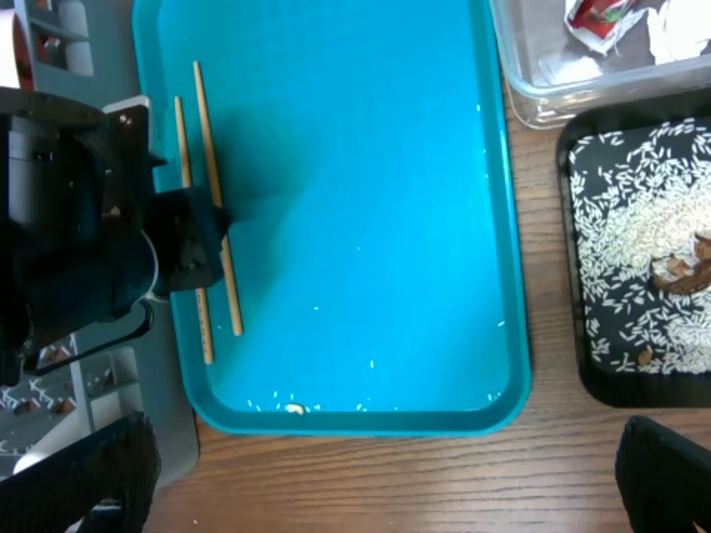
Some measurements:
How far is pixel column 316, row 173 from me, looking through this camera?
39.0 centimeters.
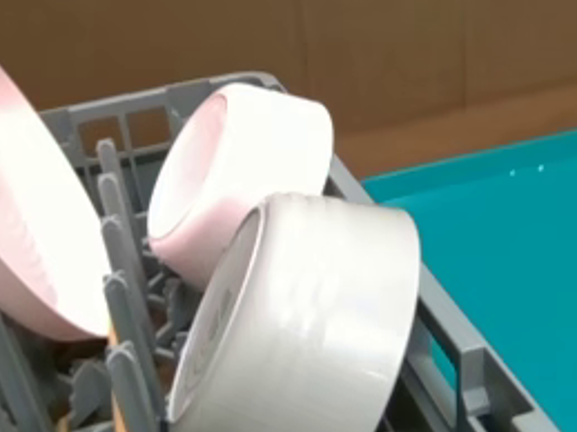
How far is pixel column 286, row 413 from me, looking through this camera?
20.6 centimeters.
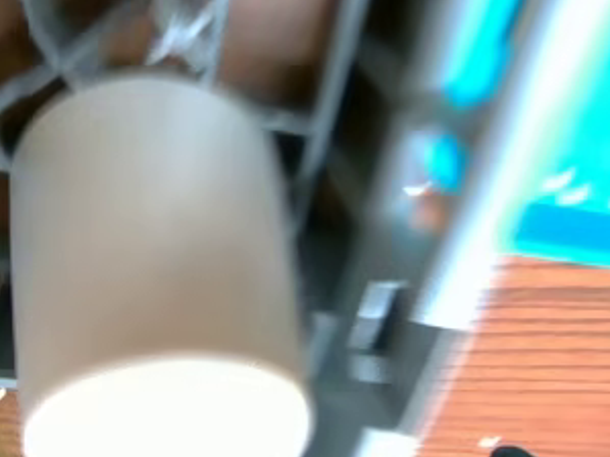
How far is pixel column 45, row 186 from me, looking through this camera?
14.0 centimeters.
